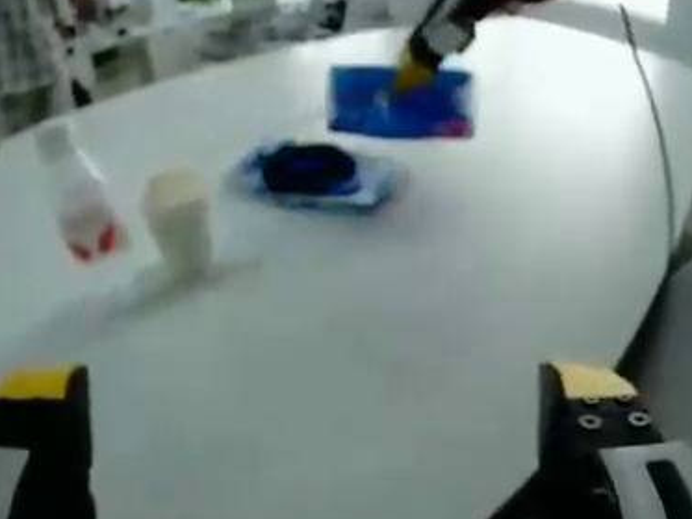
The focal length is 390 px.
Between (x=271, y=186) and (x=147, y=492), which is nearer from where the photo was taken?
(x=147, y=492)

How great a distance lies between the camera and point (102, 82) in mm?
3879

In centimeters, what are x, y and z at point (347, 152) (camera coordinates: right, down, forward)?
(0.3, -13.2, 47.8)

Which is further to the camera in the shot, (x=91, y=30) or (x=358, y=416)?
(x=91, y=30)

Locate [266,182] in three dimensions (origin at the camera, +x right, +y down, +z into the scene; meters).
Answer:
(-0.092, -0.089, 0.445)

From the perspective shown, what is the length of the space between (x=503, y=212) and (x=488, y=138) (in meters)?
0.19

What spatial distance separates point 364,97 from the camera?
334mm

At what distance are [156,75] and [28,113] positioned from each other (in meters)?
1.33

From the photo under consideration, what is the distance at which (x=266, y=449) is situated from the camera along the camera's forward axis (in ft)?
0.74

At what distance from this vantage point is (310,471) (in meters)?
0.22

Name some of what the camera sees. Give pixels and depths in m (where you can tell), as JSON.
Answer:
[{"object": "round white table", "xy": [312, 325], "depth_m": 0.305}, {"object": "paper cup", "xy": [180, 217], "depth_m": 0.304}, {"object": "blue wrapper", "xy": [360, 188], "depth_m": 0.437}, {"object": "clear water bottle", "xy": [78, 204]}]

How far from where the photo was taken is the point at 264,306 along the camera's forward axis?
1.055 feet

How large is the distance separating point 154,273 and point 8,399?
0.30 metres

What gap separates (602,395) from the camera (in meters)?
0.09

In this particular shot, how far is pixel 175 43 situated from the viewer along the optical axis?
255.1 cm

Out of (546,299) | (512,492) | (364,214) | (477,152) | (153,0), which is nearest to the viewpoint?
(512,492)

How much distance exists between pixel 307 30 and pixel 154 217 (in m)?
2.35

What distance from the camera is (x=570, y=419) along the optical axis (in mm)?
81
